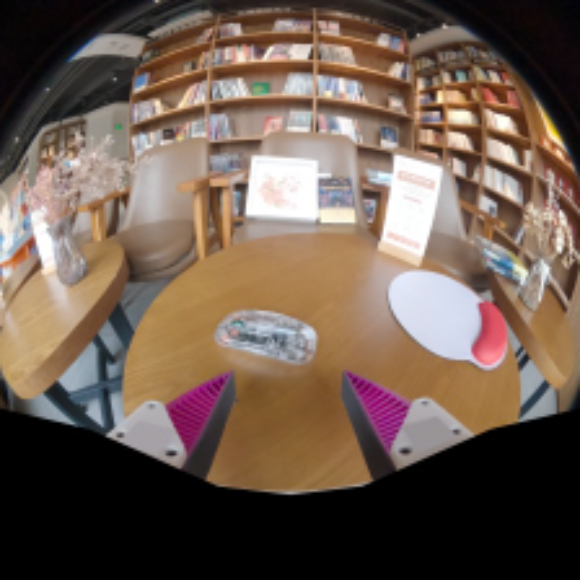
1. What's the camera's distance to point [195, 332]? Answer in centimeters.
26.5 cm
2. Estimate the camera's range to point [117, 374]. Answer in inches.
27.2 in
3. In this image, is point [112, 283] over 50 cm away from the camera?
no
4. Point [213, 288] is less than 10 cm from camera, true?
no
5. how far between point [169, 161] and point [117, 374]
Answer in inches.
40.4 in
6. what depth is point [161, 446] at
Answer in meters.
0.061 m
